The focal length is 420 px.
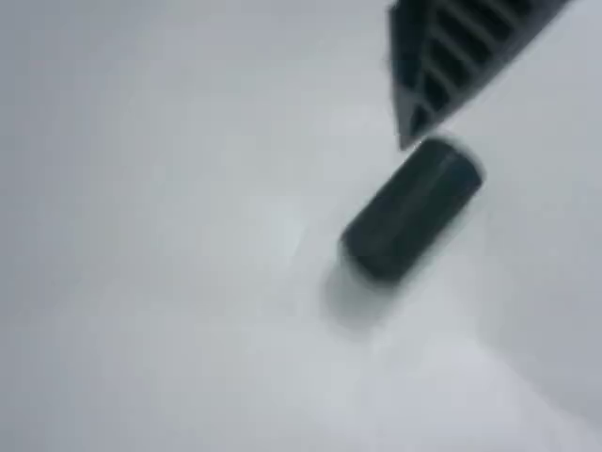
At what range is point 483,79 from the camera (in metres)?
0.074

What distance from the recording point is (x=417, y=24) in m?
0.073

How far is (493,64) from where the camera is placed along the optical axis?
70mm

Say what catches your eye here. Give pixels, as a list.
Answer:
- black sleeve (414, 221)

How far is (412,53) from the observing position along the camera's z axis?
77 mm

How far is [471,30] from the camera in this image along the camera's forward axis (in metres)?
0.068

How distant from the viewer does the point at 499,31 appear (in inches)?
2.59
